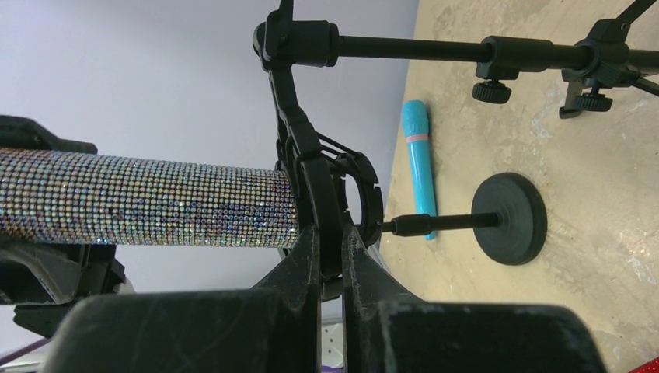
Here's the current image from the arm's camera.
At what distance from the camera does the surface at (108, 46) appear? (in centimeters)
The camera is 57.7cm from the surface at (108, 46).
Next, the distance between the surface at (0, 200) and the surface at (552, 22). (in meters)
Just about 0.438m.
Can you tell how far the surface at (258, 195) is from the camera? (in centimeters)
Somewhere near 15.6cm.
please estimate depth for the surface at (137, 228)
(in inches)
Maybe 5.4in.
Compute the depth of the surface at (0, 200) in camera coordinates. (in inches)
Roughly 4.7in.
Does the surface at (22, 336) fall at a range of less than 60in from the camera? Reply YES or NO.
YES
